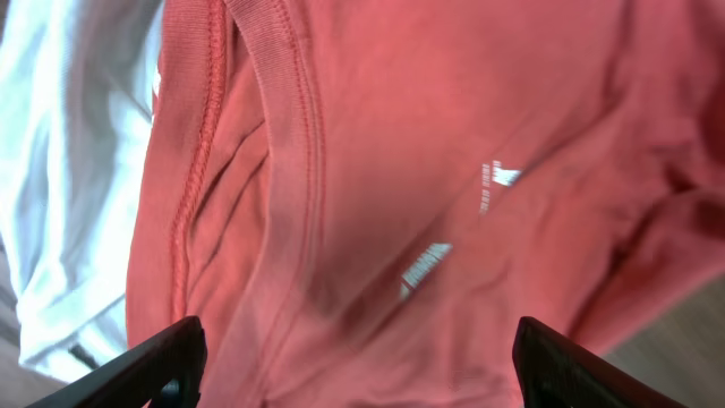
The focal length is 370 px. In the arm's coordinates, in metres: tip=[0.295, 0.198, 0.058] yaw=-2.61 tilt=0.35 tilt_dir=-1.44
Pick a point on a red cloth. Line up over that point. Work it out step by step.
Red cloth: pixel (354, 251)
Spot straight below the gripper: (340, 267)
Offset right in the picture ≈ 0.005 m
Offset up in the picture ≈ 0.007 m
Picture right, in the arm's axes = (cos(yaw), sin(yaw)) = (cos(-2.61), sin(-2.61)) = (-0.862, -0.507)
Picture up, in the arm's axes = (-sin(yaw), cos(yaw)) = (0.507, -0.862)
Move = offset right × picture right + offset up × picture up = 0.005 × (-0.862, -0.507) + 0.007 × (0.507, -0.862) = (-0.001, -0.009) m
Target = tip + move = (0.295, 0.198) + (-0.001, -0.009) = (0.294, 0.189) m
Length of the move = √((-0.001)² + (-0.009)²) = 0.009 m
Lined up before moving (within 0.02 m)? 0.009 < 0.02, so yes
